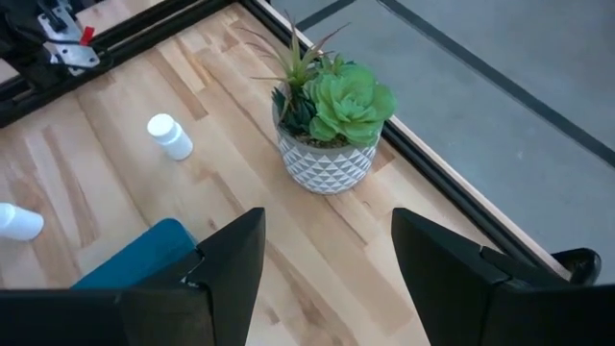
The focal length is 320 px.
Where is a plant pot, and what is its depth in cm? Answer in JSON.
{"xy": [328, 171], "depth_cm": 37.2}
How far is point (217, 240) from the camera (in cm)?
8.0
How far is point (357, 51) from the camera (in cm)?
169.4
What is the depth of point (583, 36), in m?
1.649
